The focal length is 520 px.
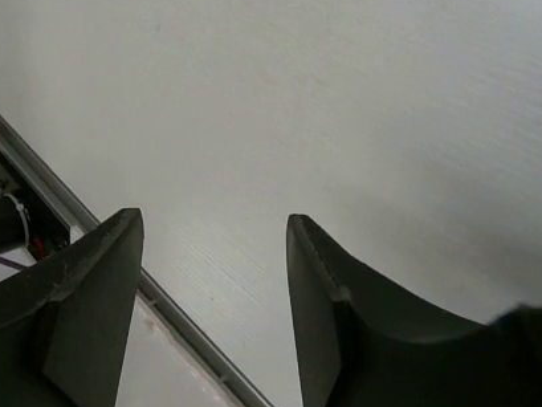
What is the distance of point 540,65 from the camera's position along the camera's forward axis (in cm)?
18.6

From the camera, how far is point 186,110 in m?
0.33

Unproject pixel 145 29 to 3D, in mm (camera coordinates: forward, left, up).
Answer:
(340, 85, 118)

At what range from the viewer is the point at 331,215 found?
0.27 m

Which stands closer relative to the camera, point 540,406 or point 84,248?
point 540,406

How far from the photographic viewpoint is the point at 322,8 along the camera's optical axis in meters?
0.24

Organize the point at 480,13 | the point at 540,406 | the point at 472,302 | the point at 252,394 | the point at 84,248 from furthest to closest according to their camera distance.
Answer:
the point at 252,394 → the point at 472,302 → the point at 480,13 → the point at 84,248 → the point at 540,406

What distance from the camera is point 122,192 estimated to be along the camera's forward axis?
424mm

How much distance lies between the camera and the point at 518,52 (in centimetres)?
18.9

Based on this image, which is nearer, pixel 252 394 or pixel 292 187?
pixel 292 187

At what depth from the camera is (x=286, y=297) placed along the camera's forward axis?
31.7 cm

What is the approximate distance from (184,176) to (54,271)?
262mm

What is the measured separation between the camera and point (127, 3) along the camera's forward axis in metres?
0.35

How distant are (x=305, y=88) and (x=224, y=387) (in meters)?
0.25

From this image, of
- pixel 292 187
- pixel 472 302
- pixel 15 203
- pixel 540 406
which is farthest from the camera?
pixel 15 203

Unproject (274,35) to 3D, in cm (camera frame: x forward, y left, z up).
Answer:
(26.4, -0.2, 8.7)

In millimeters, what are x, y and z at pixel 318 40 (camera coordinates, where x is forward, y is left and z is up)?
(247, -23, 78)

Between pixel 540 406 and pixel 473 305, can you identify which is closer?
pixel 540 406

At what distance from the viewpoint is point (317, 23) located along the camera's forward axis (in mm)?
244

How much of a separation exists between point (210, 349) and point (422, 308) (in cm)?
33.5

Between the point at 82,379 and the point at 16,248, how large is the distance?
1.786 feet

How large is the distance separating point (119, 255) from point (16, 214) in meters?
0.51

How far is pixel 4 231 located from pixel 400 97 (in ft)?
1.59
